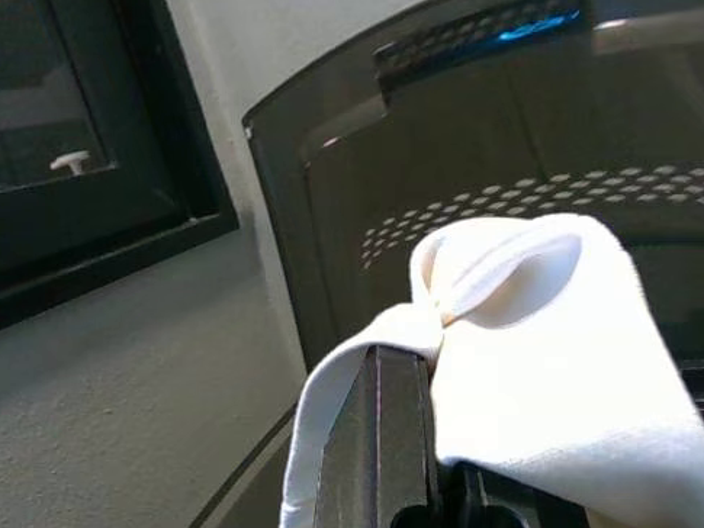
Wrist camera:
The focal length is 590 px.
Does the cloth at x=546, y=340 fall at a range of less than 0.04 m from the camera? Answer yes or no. No.
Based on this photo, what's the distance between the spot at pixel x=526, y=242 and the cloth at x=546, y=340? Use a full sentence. The distance from the spot at pixel x=526, y=242 to the cloth at x=546, y=340 is 0.015 m.
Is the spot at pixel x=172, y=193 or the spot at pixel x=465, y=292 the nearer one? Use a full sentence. Between the spot at pixel x=172, y=193 and the spot at pixel x=465, y=292, the one more in the foreground is the spot at pixel x=465, y=292.
